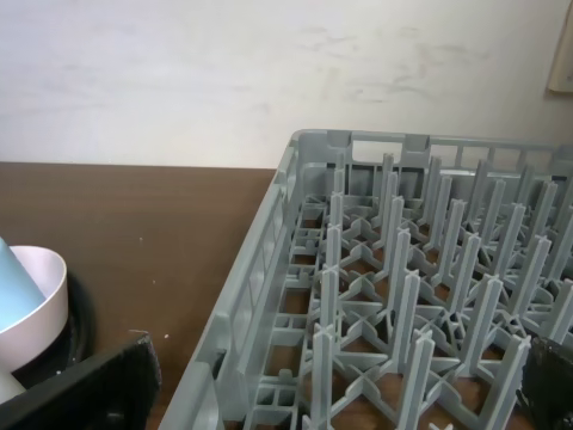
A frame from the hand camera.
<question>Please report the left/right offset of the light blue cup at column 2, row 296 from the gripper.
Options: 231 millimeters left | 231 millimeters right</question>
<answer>231 millimeters left</answer>
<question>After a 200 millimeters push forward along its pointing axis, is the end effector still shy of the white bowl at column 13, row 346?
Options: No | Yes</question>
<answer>No</answer>
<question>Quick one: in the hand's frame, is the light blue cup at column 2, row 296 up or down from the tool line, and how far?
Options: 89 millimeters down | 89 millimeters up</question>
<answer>89 millimeters down</answer>
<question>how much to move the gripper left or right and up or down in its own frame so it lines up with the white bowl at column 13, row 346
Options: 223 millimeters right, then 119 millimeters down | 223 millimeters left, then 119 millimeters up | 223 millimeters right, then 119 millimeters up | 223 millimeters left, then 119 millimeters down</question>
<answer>223 millimeters left, then 119 millimeters down</answer>
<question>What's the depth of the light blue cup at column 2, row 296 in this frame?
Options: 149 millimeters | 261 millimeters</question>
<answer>261 millimeters</answer>
